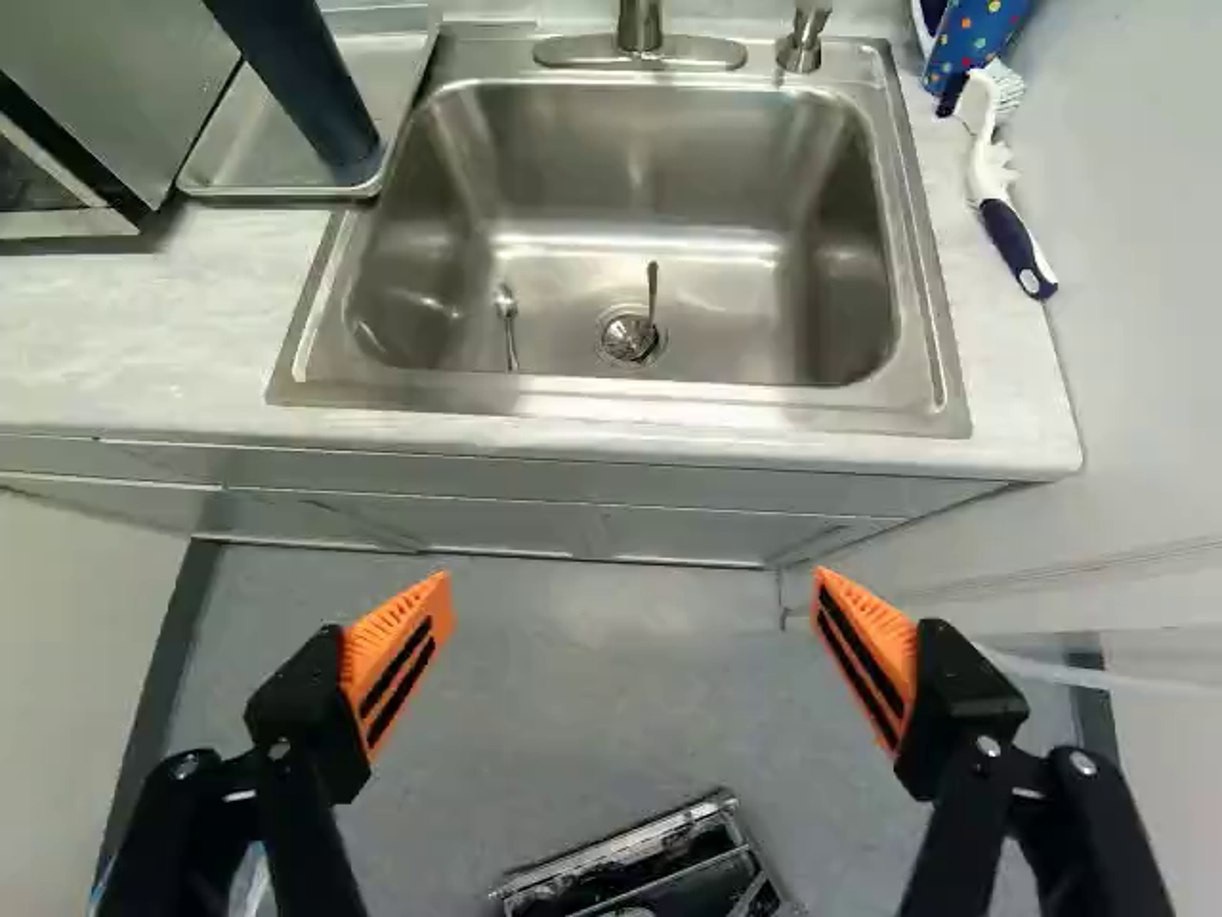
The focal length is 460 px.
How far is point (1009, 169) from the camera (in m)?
0.472
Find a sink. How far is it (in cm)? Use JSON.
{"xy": [631, 398], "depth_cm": 40.9}
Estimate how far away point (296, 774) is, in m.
0.099
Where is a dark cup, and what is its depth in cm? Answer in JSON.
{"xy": [306, 86], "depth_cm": 42.5}
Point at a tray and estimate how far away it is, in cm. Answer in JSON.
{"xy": [237, 149], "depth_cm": 51.8}
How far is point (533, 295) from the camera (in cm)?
70.0
